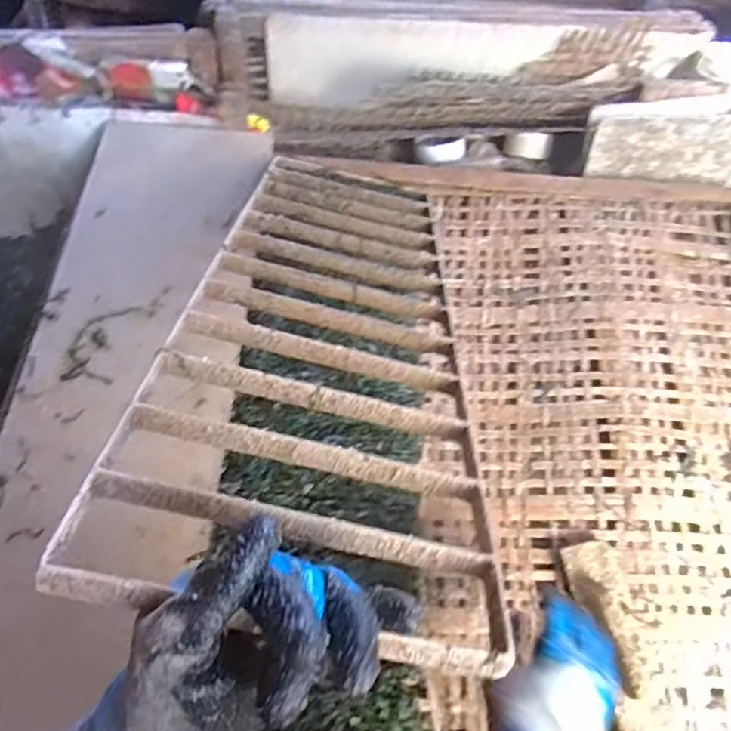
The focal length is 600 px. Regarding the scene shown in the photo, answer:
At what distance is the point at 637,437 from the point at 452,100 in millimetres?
559

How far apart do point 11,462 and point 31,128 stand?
528 millimetres

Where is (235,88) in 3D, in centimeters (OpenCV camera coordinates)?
(-18.6, -39.7, 86.1)

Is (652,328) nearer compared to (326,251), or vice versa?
(326,251)

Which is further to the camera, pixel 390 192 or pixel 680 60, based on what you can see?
pixel 680 60

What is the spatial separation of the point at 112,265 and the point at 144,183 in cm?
14.2

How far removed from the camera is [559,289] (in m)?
0.838

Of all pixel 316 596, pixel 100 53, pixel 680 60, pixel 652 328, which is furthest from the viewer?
pixel 680 60

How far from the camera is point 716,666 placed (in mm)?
629

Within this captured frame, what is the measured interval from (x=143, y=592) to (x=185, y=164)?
69.5 cm

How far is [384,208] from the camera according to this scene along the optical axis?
0.806 m

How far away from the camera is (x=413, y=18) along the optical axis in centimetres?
93.0

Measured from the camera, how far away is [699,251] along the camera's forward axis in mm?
875

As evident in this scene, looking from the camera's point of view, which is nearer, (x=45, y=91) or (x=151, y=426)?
(x=151, y=426)

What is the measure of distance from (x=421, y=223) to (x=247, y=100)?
0.331 meters

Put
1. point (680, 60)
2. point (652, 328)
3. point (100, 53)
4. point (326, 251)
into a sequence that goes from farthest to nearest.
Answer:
point (680, 60) → point (100, 53) → point (652, 328) → point (326, 251)

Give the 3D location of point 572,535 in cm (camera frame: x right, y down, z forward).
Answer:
(23.5, 19.3, 68.1)

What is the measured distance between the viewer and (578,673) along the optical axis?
0.467 metres

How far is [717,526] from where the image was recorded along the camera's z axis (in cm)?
69.2

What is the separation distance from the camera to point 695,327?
81.3cm

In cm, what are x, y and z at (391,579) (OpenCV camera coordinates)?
(2.8, 22.7, 63.7)

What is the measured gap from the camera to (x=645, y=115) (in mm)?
898

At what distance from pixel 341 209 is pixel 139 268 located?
10.57 inches
